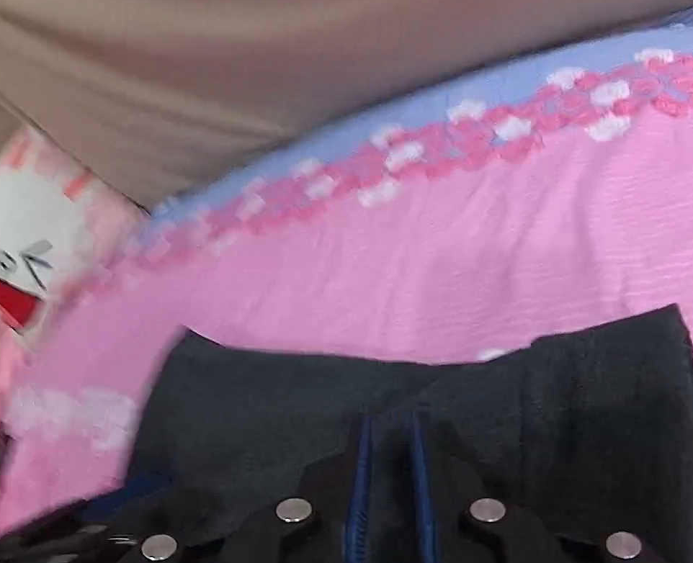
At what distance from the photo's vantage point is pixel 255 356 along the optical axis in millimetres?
232

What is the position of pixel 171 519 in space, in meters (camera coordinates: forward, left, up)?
(0.156, 0.077, -0.098)

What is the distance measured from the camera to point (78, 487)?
0.303 metres

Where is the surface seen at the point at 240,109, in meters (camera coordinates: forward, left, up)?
(0.537, 0.142, 0.225)

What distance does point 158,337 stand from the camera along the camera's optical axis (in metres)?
0.401

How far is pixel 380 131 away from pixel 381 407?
35.5 centimetres

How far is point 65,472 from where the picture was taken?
33.1cm

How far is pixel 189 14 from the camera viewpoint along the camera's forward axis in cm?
39.1

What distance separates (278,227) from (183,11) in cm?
26.8

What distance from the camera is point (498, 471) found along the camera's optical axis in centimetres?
12.0

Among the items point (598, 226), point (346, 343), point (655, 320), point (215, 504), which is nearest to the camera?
point (655, 320)

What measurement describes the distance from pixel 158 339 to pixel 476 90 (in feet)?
1.310

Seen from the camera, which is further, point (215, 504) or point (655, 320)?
point (215, 504)

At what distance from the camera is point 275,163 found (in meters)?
0.569

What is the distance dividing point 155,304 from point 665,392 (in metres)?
0.474

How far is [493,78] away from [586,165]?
20.4cm

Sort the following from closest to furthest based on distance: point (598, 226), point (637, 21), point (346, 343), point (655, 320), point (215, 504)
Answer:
point (655, 320)
point (215, 504)
point (598, 226)
point (346, 343)
point (637, 21)

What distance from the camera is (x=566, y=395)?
0.388ft

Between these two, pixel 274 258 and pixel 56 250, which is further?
pixel 56 250

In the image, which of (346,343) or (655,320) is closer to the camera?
(655,320)

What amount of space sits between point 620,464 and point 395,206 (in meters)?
0.266

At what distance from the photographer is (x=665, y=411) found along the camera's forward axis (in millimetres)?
94

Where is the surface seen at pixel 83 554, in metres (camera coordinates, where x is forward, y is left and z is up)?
(0.114, 0.097, -0.094)
